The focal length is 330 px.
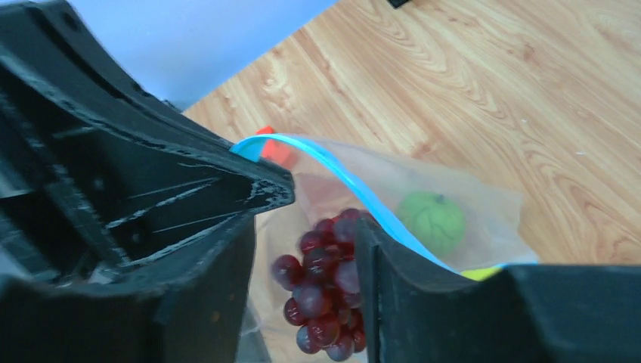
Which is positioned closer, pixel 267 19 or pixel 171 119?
pixel 171 119

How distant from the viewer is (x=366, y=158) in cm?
42.4

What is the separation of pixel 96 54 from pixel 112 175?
47mm

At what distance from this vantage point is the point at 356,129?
446 millimetres

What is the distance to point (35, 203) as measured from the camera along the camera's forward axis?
0.373 feet

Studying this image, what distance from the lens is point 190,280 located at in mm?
84

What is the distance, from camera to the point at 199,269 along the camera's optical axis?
3.55 inches

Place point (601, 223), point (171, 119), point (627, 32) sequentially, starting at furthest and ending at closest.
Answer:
point (627, 32) → point (601, 223) → point (171, 119)

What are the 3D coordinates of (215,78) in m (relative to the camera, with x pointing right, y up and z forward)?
(-0.196, 0.195, 0.621)

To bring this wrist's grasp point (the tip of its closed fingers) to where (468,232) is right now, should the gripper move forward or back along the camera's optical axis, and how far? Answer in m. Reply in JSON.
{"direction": "forward", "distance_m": 0.201}

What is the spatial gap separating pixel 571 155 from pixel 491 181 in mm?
84

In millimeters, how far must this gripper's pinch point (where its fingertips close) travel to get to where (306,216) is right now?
276

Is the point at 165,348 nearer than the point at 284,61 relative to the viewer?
Yes

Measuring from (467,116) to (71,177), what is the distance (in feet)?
1.318

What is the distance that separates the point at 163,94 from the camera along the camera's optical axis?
599 millimetres

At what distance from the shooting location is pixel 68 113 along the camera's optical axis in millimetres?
108

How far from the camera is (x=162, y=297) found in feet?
0.229

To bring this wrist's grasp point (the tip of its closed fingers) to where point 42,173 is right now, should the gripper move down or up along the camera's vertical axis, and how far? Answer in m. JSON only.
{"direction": "up", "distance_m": 0.020}

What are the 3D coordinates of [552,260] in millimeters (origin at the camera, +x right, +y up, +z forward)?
(231, -79, 314)

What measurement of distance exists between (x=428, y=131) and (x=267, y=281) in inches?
10.92

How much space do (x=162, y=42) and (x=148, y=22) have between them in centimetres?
3.8

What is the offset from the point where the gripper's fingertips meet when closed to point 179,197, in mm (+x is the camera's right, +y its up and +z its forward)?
(-54, 10, -9)

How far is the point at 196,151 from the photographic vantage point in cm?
13.0

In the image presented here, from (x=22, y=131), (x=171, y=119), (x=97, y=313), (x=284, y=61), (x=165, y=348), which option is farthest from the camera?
(x=284, y=61)

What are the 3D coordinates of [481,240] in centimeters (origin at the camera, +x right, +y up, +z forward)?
(17.4, -6.5, 34.3)

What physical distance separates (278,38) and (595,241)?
564 millimetres

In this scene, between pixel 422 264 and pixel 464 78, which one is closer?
pixel 422 264
